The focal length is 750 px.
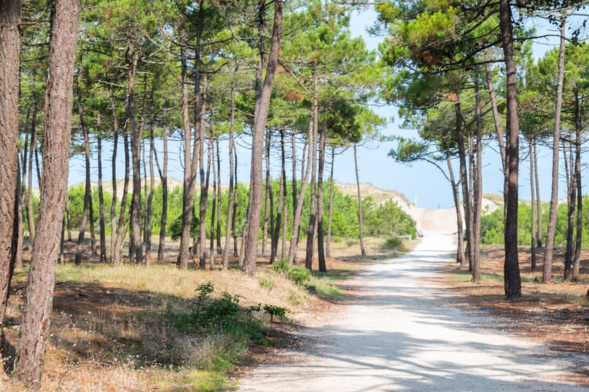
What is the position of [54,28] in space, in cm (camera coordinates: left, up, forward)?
(275, 192, 937)

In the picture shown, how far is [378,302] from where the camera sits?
2391 cm

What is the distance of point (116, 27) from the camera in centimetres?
2947

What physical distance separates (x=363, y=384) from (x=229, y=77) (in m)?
26.7

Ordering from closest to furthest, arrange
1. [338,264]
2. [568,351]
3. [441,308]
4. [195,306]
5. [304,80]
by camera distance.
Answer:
[568,351] → [195,306] → [441,308] → [304,80] → [338,264]

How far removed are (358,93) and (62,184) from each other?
27.7m

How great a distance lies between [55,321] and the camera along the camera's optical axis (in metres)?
12.7

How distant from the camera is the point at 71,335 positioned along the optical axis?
11912 millimetres

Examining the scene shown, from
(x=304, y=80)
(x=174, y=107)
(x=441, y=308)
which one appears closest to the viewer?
(x=441, y=308)

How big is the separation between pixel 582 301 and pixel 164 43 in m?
19.2

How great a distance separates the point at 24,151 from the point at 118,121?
525cm

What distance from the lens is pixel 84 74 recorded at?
118ft

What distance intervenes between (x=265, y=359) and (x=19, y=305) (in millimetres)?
4238

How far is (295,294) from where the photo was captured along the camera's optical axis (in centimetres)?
2235

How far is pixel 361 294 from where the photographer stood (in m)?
27.5

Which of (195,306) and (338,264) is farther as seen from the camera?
(338,264)

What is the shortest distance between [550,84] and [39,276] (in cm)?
3128

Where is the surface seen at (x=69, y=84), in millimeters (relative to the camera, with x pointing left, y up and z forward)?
(2576, 1273, 9274)

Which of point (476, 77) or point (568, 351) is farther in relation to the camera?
point (476, 77)

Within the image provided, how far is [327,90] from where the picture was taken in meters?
35.0

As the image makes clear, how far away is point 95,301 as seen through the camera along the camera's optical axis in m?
15.4

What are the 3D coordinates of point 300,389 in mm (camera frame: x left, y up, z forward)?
(-87, -2761, 10610)

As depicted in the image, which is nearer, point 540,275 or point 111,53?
point 111,53
